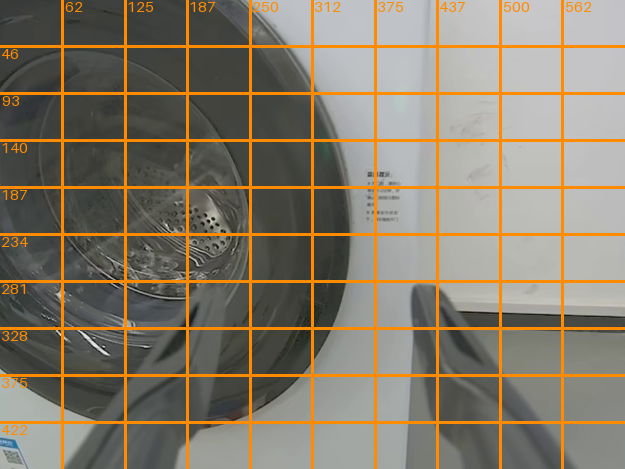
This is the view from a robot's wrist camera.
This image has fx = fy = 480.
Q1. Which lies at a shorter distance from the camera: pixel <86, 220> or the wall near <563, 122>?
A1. Pixel <86, 220>

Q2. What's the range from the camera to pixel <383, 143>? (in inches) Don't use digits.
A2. Sixteen inches

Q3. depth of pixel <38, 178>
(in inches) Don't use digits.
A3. Twenty-two inches

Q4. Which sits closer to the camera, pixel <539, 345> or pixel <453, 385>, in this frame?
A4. Pixel <453, 385>

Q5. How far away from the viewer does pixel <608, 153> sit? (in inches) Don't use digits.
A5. Thirty-seven inches

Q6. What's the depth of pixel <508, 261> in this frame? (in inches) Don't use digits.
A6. Forty-one inches

